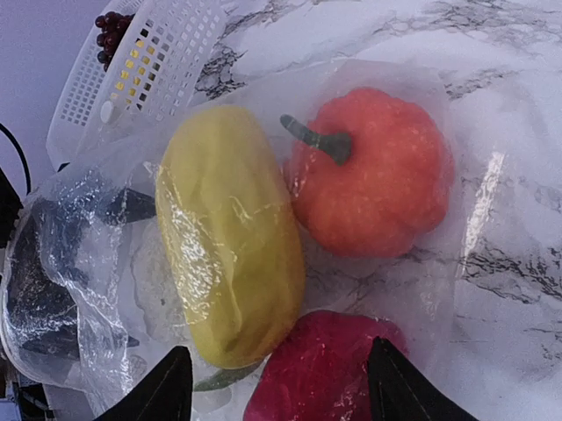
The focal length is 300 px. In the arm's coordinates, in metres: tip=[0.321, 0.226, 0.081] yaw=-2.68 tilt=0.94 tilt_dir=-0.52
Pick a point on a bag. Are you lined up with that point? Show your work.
Bag: at (90, 326)
Spot straight below the gripper: (359, 332)
Error right in the picture ≈ -0.113 m
Error up in the picture ≈ -0.001 m
Picture right, in the arm's axes = (cos(yaw), sin(yaw)) = (cos(-2.68), sin(-2.68)) = (-0.895, -0.445)
Picture up, in the arm's axes = (-sin(yaw), cos(yaw)) = (0.445, -0.895)
Move = error right * picture right + error up * picture up = -0.113 * (-0.895, -0.445) + (-0.001) * (0.445, -0.895) = (0.101, 0.051) m
Target = tip + move = (0.321, 0.226) + (0.101, 0.051) = (0.422, 0.277) m
Distance to move = sqrt(0.101^2 + 0.051^2) = 0.113 m
Lined up (within 0.02 m)? 0.113 >= 0.02, so no
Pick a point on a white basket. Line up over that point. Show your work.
White basket: at (149, 81)
Spot straight below the gripper: (359, 332)
Error right in the picture ≈ -0.146 m
Error up in the picture ≈ 0.202 m
Picture right, in the arm's axes = (cos(yaw), sin(yaw)) = (cos(-2.68), sin(-2.68)) = (-0.895, -0.445)
Picture up, in the arm's axes = (-sin(yaw), cos(yaw)) = (0.445, -0.895)
Move = error right * picture right + error up * picture up = -0.146 * (-0.895, -0.445) + 0.202 * (0.445, -0.895) = (0.221, -0.116) m
Target = tip + move = (0.321, 0.226) + (0.221, -0.116) = (0.542, 0.110) m
Distance to move = sqrt(0.221^2 + (-0.116)^2) = 0.250 m
Lined up already (within 0.02 m)? 0.250 >= 0.02, so no
